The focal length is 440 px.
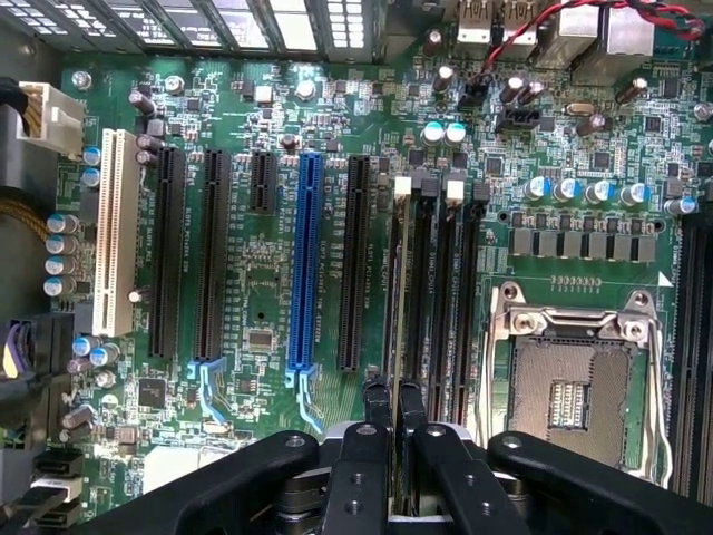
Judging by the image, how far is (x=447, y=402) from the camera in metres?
0.187

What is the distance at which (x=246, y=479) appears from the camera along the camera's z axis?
0.290ft

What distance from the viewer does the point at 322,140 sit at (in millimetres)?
191

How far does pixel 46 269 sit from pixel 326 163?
13.3cm

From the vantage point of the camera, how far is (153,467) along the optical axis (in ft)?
0.609

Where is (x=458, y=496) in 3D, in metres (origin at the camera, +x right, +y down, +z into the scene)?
(0.019, 0.042, 0.081)

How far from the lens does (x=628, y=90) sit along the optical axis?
17.8 centimetres

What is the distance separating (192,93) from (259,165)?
4.8 cm

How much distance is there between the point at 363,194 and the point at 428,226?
0.100 feet

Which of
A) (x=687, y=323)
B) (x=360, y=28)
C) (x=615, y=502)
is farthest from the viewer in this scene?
(x=687, y=323)

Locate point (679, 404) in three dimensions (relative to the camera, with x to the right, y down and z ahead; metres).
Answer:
(0.138, 0.056, 0.185)

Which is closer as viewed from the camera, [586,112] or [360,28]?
[360,28]

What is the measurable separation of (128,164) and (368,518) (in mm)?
170

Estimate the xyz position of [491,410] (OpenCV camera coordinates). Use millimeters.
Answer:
(56, 57, 181)

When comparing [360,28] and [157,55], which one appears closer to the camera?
[360,28]

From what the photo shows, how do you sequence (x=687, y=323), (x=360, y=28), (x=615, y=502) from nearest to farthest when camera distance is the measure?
(x=615, y=502) → (x=360, y=28) → (x=687, y=323)

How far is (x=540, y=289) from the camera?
0.188 m

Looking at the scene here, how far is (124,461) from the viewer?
7.69 inches

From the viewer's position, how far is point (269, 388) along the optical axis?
0.193 metres

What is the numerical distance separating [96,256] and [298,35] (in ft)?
0.399

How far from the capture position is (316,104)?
0.626ft

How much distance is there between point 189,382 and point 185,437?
0.025 metres
